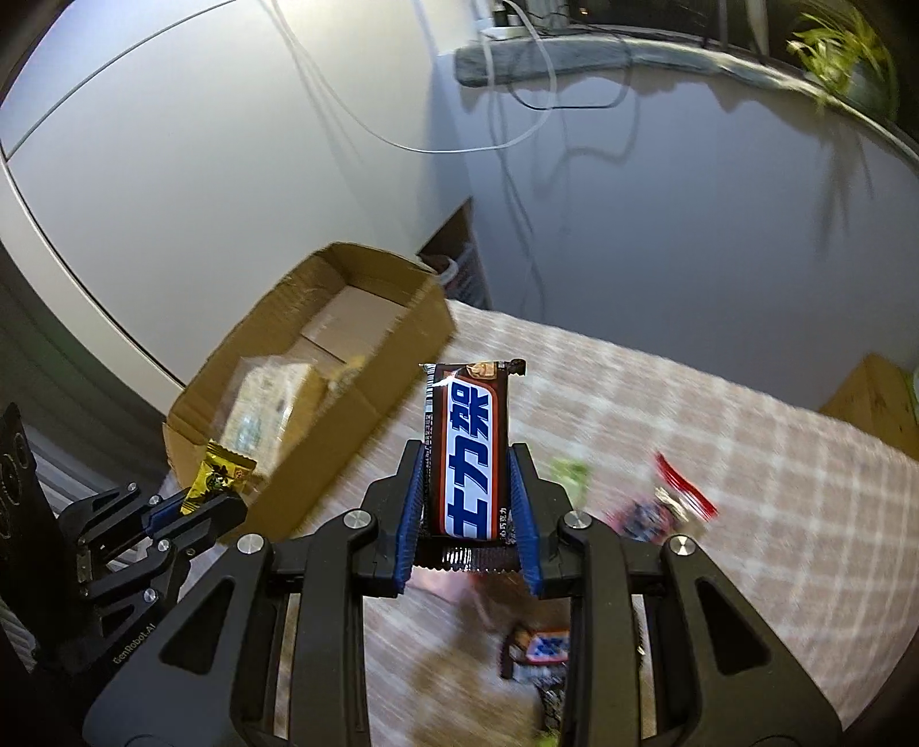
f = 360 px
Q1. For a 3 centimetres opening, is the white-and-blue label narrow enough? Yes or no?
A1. yes

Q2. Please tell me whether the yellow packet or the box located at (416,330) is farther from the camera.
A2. box

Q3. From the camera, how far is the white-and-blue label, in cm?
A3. 10.3

